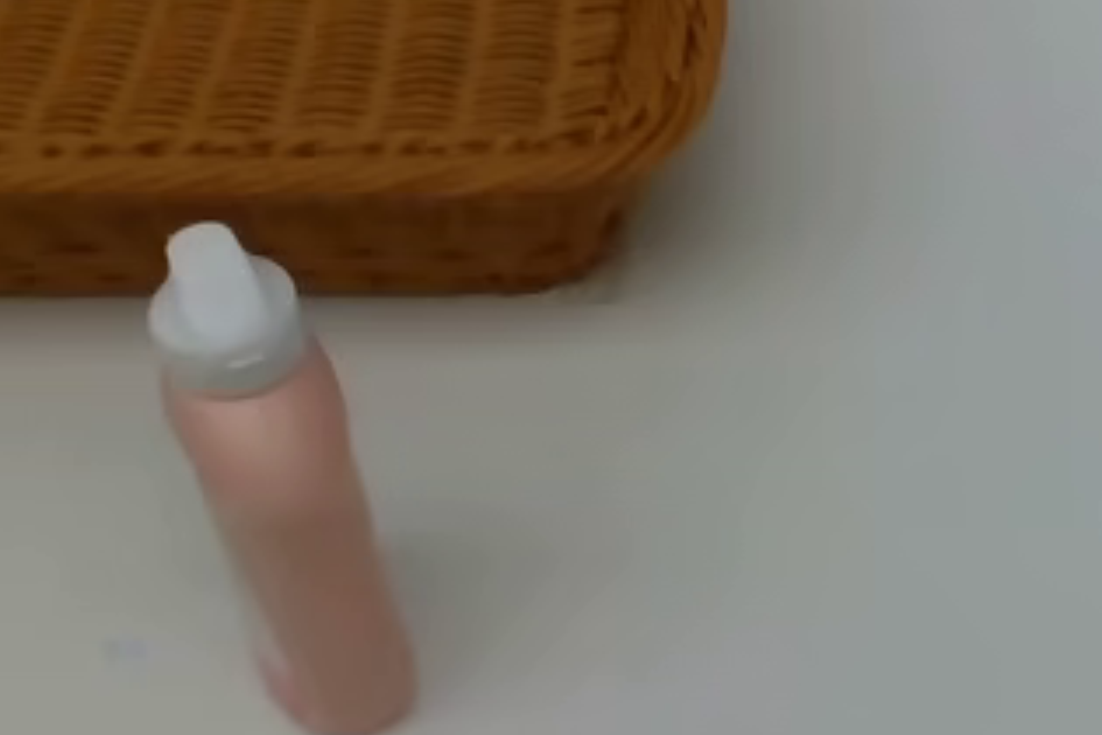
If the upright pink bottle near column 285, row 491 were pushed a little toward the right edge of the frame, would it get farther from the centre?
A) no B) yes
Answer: A
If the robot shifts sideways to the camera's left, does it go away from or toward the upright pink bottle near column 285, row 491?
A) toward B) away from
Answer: A
